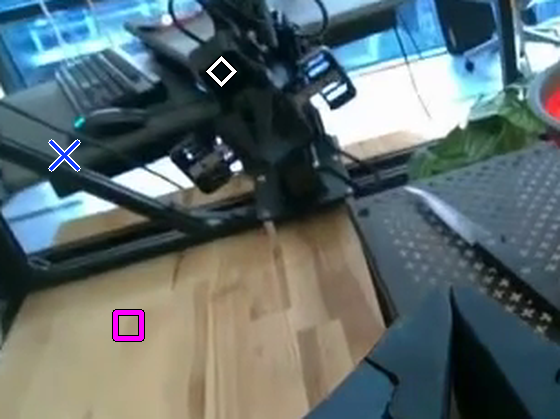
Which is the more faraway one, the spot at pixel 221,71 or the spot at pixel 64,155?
The spot at pixel 64,155.
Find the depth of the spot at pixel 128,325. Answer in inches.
Roughly 26.5in.
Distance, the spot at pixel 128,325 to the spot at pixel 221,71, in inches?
Roughly 11.5in.
